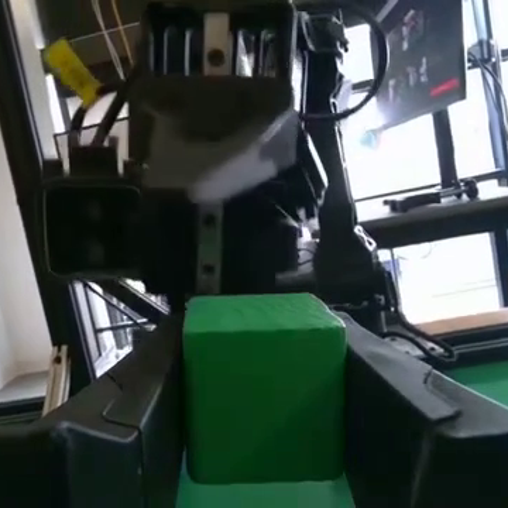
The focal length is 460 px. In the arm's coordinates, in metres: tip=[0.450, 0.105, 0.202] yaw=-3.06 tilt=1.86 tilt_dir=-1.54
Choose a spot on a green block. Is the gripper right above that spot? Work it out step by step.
Green block: at (263, 380)
Where the gripper would land: (260, 331)
Gap right in the image ≈ -0.003 m
Gap up in the image ≈ -0.023 m
Image right, in the arm's axes = (cos(yaw), sin(yaw)) = (cos(-3.06), sin(-3.06)) = (-0.997, -0.082)
Image up, in the arm's axes = (-sin(yaw), cos(yaw)) = (0.082, -0.997)
Move = gap right × image right + gap up × image up = -0.003 × (-0.997, -0.082) + (-0.023) × (0.082, -0.997) = (0.001, 0.023) m
Target = tip + move = (0.450, 0.105) + (0.001, 0.023) = (0.451, 0.128) m
Distance to move = √(0.001² + 0.023²) = 0.023 m
Lined up (within 0.02 m)? 0.023 ≥ 0.02, so no
